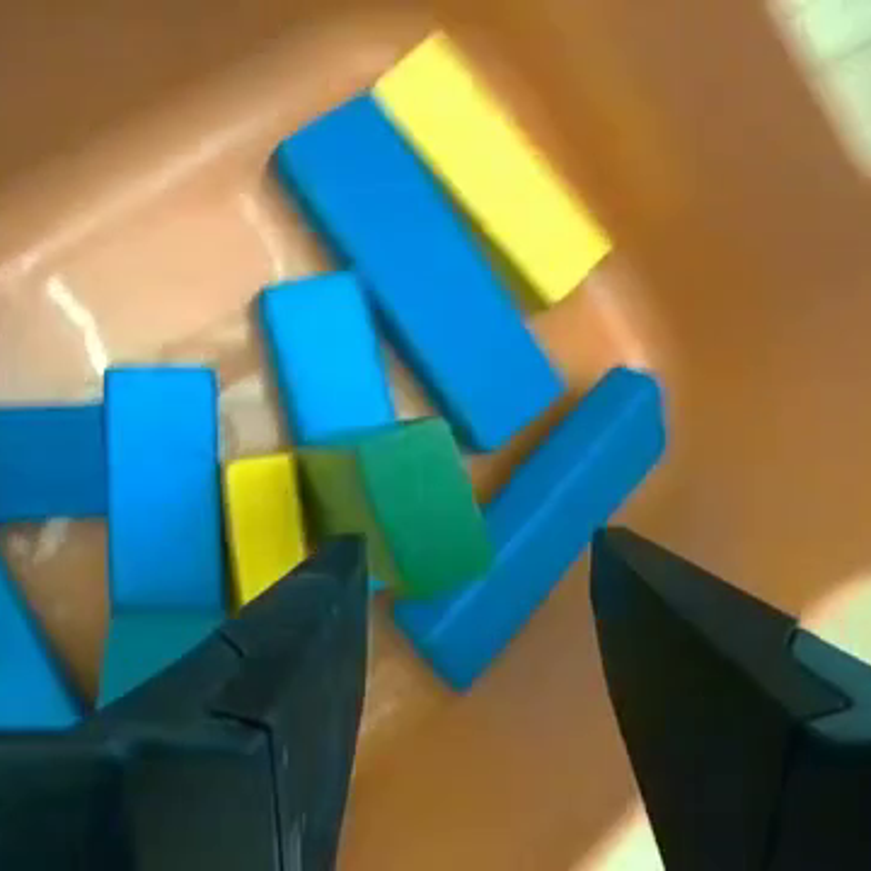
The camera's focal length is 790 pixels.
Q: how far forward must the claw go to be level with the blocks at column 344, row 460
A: 31 millimeters
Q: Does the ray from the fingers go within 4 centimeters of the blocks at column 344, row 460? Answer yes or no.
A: yes
